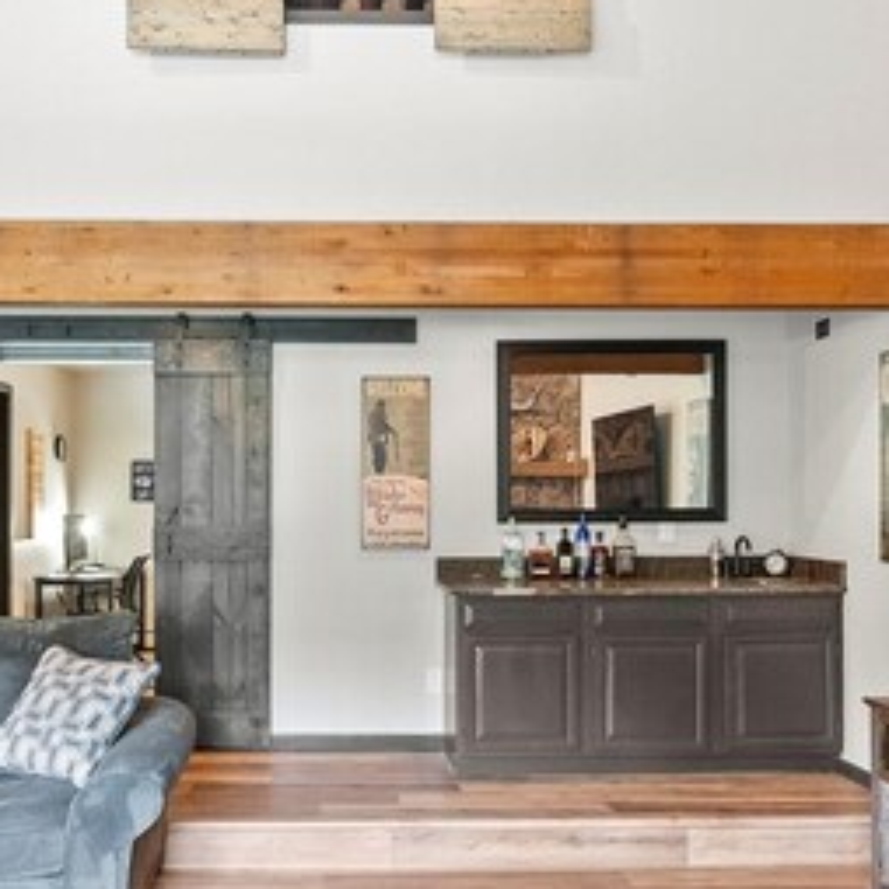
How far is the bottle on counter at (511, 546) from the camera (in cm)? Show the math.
Opposite edges: (512, 518), (513, 583)
True size ≈ 32.6 cm
Apparent size = sqrt((513 - 512)^2 + (583 - 518)^2) = 65 px
Focal length ≈ 1070 px
Distance from the camera = focal length * true size / apparent size = 1070 * 32.6 / 65 = 536.6 cm
